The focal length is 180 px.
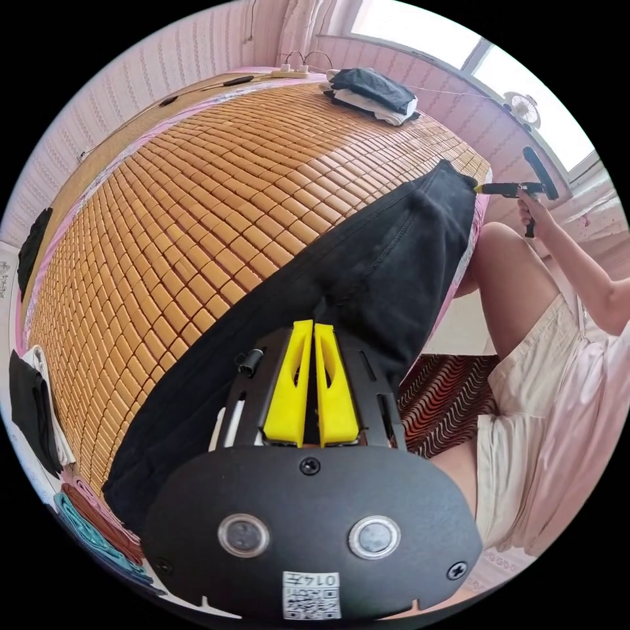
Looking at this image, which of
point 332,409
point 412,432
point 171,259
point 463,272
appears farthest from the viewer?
point 412,432

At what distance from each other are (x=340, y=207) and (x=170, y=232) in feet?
0.870

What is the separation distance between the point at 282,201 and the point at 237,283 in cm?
14.1

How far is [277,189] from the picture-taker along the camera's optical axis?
0.776 feet

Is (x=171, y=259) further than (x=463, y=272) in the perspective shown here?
No

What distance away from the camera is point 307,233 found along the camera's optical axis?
23.1 centimetres

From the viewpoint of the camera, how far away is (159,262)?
20.0 cm

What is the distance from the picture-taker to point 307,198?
0.785 ft

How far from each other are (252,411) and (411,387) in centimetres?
54.7

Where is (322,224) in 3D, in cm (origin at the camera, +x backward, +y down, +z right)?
(-23.5, -13.5, 0.8)

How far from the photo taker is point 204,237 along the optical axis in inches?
8.42

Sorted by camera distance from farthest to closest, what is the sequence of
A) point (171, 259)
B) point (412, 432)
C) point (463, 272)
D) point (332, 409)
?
point (412, 432) → point (463, 272) → point (171, 259) → point (332, 409)

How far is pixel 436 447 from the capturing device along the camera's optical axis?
27.5 cm

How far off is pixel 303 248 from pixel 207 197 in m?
0.191

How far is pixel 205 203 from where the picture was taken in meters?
0.226

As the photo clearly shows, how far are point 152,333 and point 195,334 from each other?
68 mm

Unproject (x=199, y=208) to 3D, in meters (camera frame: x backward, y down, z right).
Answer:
(-0.224, -0.179, -0.183)

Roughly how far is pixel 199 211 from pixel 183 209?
37 mm

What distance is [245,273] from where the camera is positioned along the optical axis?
21.3 centimetres

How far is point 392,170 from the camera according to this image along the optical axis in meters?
0.276

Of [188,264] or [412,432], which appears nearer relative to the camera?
[188,264]

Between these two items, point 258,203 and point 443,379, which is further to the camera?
point 443,379

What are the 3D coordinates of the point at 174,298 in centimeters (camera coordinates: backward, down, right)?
(-19.3, -2.9, -18.1)
